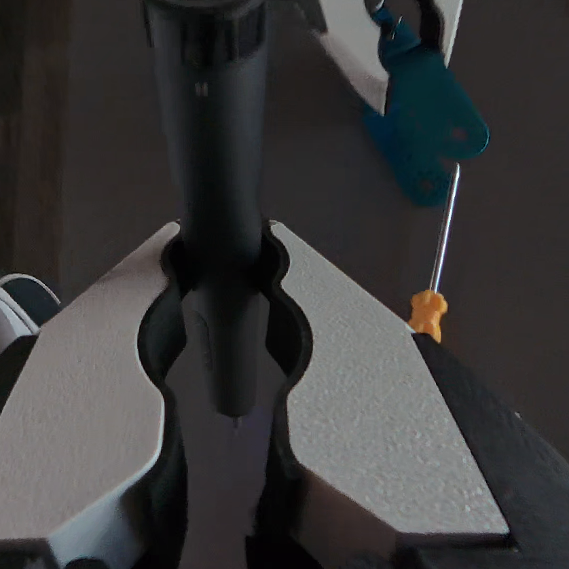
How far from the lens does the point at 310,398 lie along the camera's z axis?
83 millimetres

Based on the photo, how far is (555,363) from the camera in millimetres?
283

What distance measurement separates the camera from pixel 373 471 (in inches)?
2.88

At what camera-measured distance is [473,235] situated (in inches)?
11.78

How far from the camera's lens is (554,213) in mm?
303

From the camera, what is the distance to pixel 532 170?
31.0 cm
